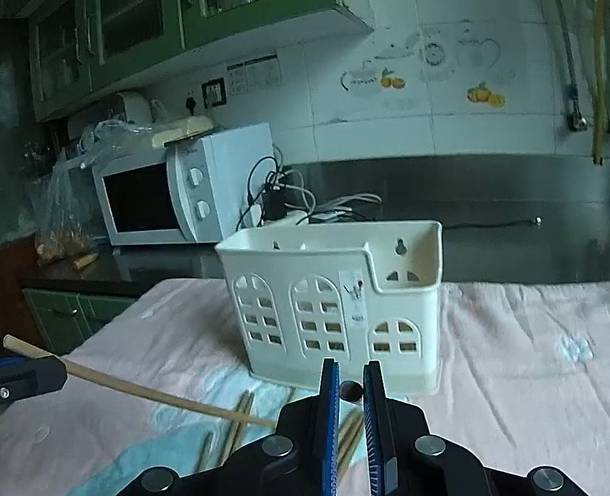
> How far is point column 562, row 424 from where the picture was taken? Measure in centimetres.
23.7 cm.
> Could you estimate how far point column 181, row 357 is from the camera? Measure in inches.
Close to 17.3 in.
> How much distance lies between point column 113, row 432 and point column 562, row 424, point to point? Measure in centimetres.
My estimate is 41.6 cm.
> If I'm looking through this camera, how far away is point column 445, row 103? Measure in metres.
Its depth is about 0.909 m.
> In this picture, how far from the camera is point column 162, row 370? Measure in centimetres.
Close to 41.7 cm.
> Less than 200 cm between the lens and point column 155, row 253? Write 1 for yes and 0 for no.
1
